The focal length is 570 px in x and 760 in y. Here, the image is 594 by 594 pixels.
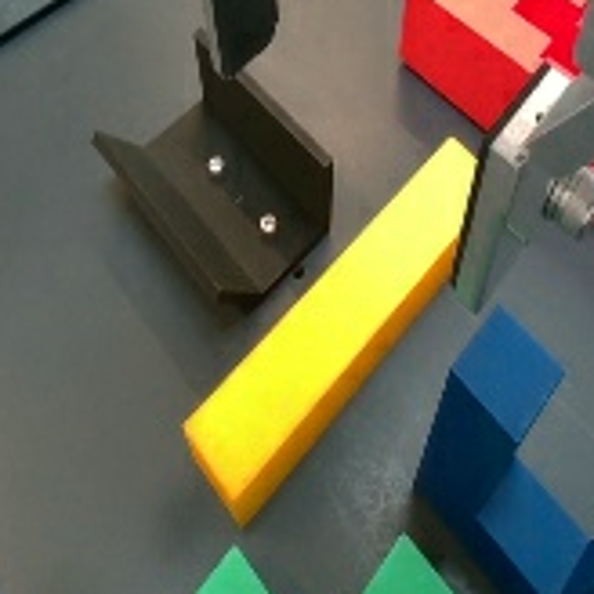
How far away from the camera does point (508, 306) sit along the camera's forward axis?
0.326 meters

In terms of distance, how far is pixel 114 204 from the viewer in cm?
36.5

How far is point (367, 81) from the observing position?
403 millimetres

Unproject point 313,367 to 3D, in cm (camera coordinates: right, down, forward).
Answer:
(0.8, 2.5, 27.4)

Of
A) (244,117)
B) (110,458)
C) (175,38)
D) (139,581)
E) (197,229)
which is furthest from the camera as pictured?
(175,38)

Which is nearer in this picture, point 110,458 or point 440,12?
point 110,458

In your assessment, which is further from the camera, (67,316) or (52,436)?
(67,316)

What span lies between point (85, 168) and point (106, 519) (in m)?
0.180

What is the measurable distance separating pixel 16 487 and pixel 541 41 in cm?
35.3

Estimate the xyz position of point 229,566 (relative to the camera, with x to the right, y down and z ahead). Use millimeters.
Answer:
(-28, 86, 246)

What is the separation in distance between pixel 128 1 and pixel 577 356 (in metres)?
0.380

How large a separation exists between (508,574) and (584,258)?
165 millimetres

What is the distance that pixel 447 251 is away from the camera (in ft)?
1.002

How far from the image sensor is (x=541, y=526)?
24.3cm

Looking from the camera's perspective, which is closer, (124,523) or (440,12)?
(124,523)

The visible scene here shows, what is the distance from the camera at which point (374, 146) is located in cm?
37.8

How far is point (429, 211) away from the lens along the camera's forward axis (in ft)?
1.013

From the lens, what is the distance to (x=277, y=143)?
1.100 feet

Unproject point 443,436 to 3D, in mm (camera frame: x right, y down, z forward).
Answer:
(61, 43, 232)

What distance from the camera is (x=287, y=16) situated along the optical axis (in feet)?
1.425

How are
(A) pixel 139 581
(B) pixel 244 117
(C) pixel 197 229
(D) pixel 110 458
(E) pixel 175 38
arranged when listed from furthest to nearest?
(E) pixel 175 38 → (B) pixel 244 117 → (C) pixel 197 229 → (D) pixel 110 458 → (A) pixel 139 581

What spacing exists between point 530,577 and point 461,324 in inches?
4.55

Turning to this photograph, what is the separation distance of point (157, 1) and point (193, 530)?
315 millimetres
